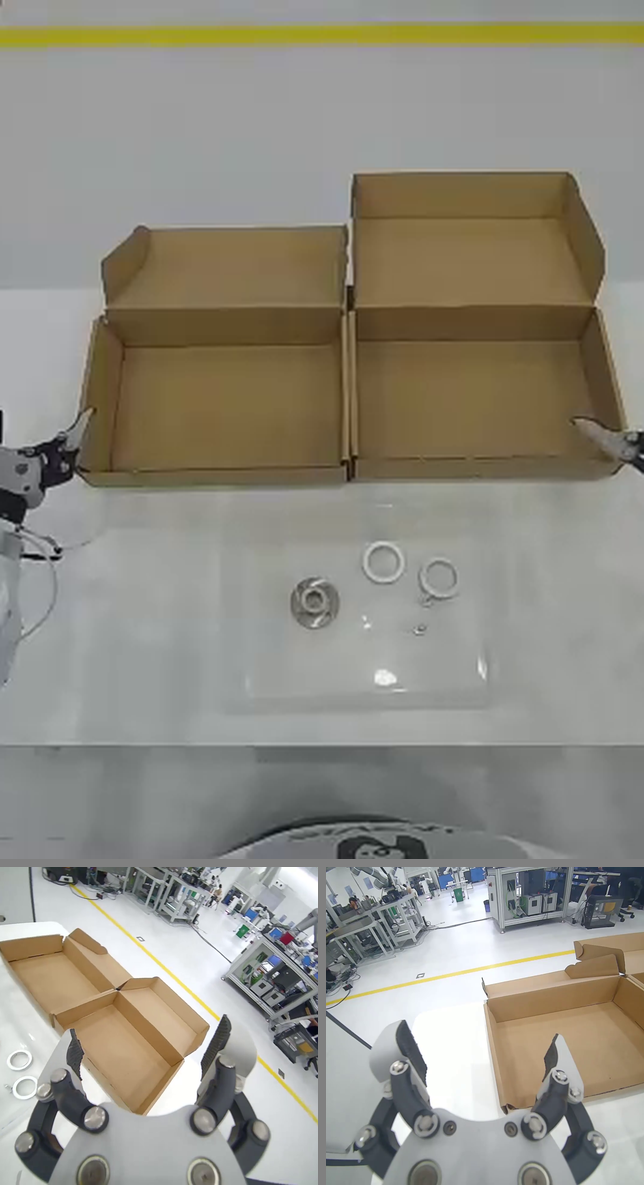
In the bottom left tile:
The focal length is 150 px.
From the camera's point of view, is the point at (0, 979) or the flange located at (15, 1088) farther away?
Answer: point at (0, 979)
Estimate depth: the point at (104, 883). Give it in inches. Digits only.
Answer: 103.6
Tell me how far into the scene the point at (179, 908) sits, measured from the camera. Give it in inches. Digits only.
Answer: 108.5
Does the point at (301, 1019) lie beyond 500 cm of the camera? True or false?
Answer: False
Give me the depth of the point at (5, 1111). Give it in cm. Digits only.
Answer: 26.1
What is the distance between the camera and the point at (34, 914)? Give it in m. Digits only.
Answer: 0.724
